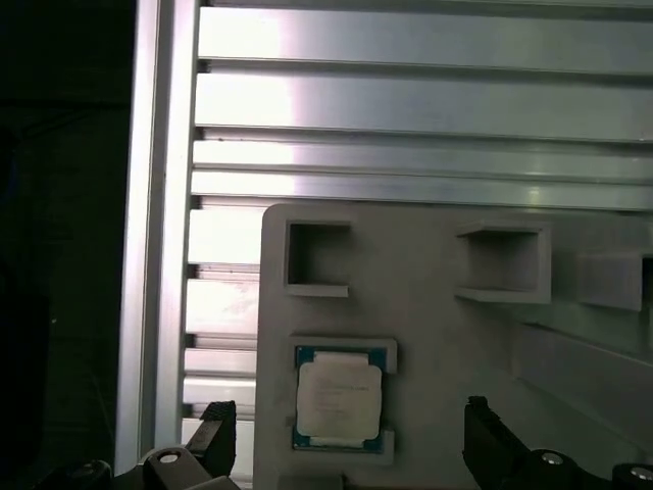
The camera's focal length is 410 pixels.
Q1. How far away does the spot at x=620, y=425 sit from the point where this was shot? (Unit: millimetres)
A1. 143 mm

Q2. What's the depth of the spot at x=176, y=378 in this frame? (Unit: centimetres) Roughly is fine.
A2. 23 cm

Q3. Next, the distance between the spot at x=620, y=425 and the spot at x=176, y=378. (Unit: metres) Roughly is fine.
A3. 0.21 m

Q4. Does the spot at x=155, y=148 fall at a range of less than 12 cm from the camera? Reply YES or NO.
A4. NO

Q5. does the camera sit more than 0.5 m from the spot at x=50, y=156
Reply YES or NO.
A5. YES

